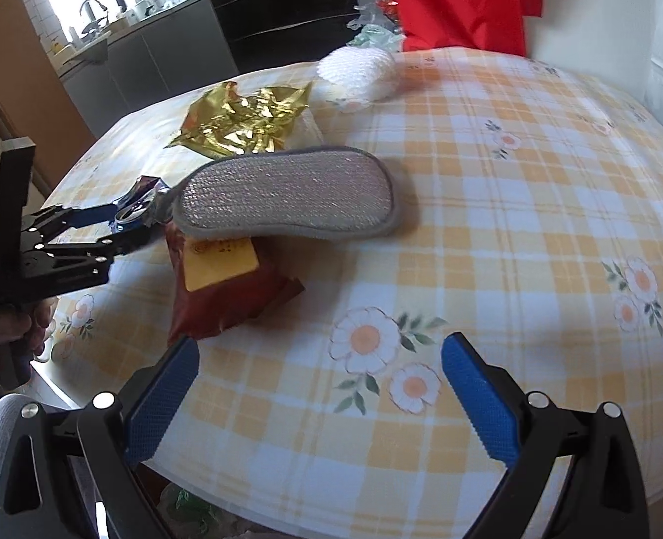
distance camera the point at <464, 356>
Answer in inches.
3.6 in.
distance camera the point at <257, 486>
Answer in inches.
5.0 in.
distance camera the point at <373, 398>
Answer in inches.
5.8 in.
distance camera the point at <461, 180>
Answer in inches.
8.6 in.
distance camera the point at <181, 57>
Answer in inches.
60.0 in.
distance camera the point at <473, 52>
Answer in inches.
14.3 in.
